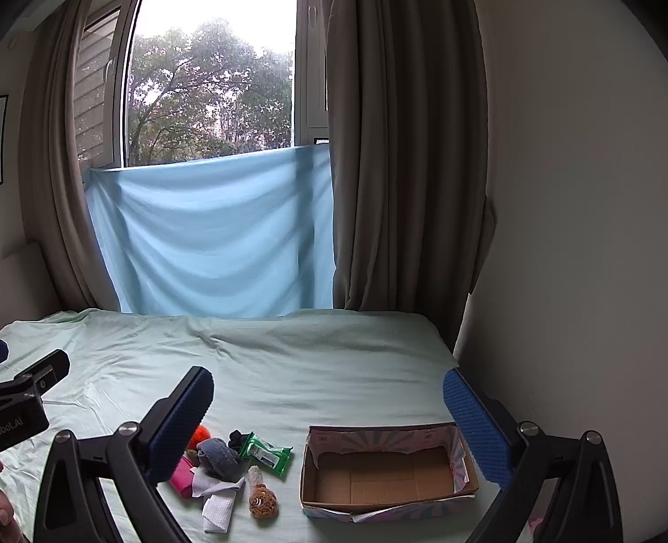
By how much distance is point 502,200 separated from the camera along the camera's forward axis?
76.6 centimetres

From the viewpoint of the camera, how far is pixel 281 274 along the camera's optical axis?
1190mm

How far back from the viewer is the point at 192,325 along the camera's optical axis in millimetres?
902

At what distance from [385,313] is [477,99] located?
85.8 centimetres

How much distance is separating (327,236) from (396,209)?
0.342 m

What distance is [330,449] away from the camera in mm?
495

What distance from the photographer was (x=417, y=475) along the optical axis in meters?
0.435

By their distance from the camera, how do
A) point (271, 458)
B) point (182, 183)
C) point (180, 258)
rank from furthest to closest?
1. point (180, 258)
2. point (182, 183)
3. point (271, 458)

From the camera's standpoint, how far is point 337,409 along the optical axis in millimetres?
625

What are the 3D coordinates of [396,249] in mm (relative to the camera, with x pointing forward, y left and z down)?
(980, -228, -81)

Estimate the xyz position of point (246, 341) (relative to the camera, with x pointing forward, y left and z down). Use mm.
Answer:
(838, 286, 227)

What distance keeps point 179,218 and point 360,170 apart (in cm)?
80.3

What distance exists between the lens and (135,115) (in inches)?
34.35

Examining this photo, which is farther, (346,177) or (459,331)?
(459,331)

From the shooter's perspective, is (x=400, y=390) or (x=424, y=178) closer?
(x=400, y=390)

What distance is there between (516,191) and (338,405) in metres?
0.821

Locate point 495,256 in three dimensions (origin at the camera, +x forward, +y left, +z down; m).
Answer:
(0.828, -0.559, -0.060)

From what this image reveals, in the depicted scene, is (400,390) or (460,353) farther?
(460,353)

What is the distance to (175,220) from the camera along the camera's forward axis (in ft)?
3.463

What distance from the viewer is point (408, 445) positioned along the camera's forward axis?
480mm

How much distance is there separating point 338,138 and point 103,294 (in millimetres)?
1317

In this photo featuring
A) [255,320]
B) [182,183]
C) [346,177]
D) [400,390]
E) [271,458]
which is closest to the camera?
[271,458]

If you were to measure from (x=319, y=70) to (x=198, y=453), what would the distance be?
1.285 metres
